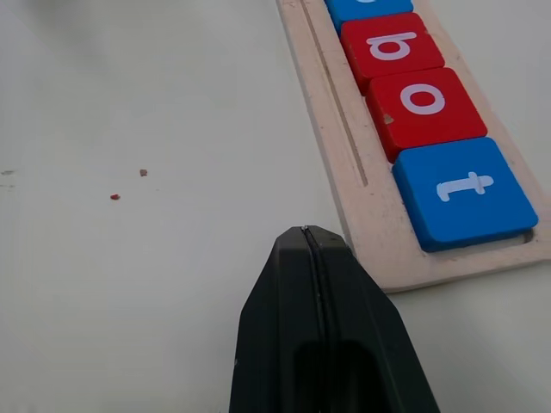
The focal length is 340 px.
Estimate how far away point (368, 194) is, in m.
0.11
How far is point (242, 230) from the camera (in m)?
0.12
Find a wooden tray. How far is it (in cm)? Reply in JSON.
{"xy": [377, 228], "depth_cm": 10.5}
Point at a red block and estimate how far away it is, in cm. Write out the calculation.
Position in the image: (424, 107)
Opposite edges: (375, 122), (468, 96)
Apparent size = sqrt((468 - 375)^2 + (122 - 96)^2) = 97 px
Physical size ≈ 3.4 cm
Depth = focal length * physical size / apparent size = 340 * 3.4 / 97 = 11.9 cm
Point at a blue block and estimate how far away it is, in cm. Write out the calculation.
Position in the image: (463, 197)
Opposite edges: (405, 204), (516, 181)
Apparent size = sqrt((516 - 405)^2 + (204 - 181)^2) = 113 px
Physical size ≈ 3.4 cm
Depth = focal length * physical size / apparent size = 340 * 3.4 / 113 = 10.2 cm
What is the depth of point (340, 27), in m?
0.14
